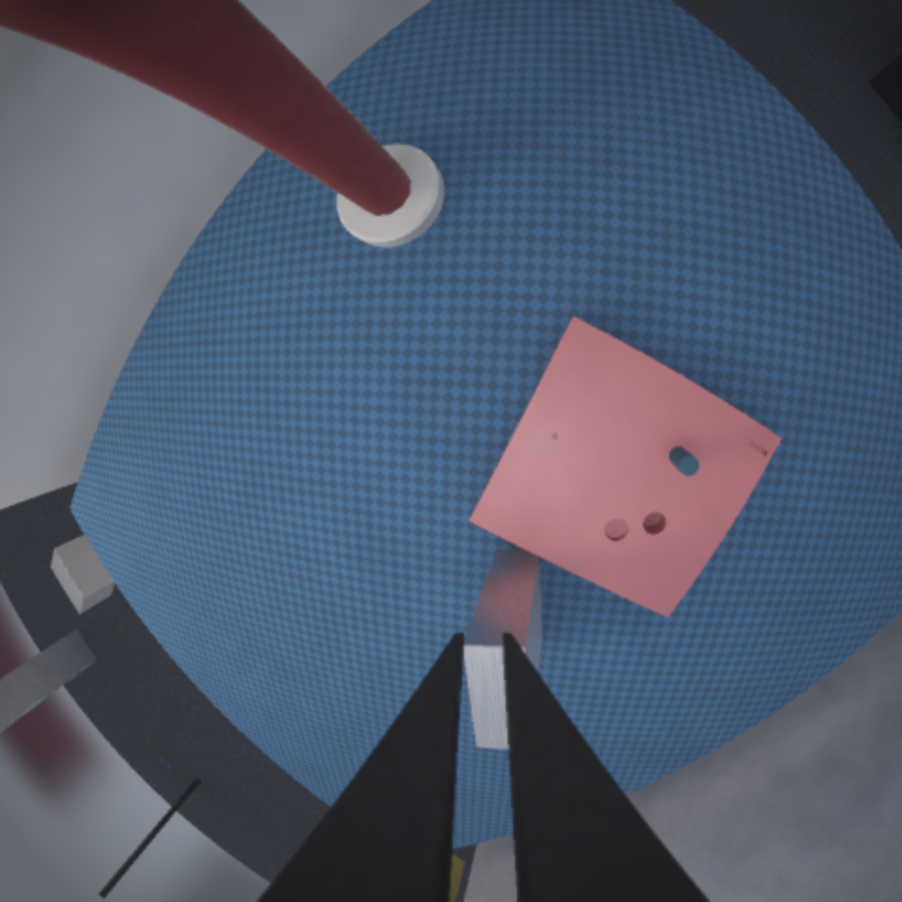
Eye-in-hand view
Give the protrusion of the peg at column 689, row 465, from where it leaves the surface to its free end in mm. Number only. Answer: 32
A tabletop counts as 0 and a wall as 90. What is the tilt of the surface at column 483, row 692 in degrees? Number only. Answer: 0
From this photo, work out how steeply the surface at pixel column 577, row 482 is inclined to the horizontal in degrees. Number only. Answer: 0
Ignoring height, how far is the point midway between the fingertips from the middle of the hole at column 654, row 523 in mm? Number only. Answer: 106
